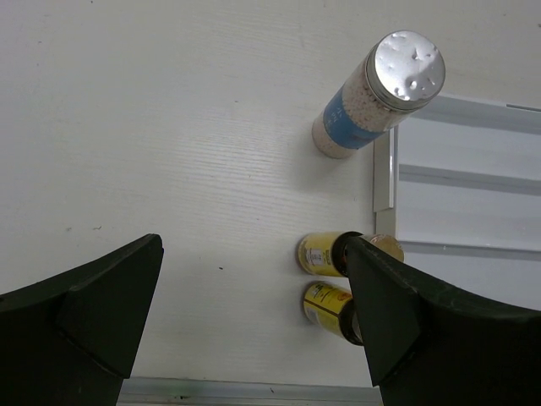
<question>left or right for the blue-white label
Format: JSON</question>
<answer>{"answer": "right"}</answer>
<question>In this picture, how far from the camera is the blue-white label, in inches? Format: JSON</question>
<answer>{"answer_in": 12.3}</answer>
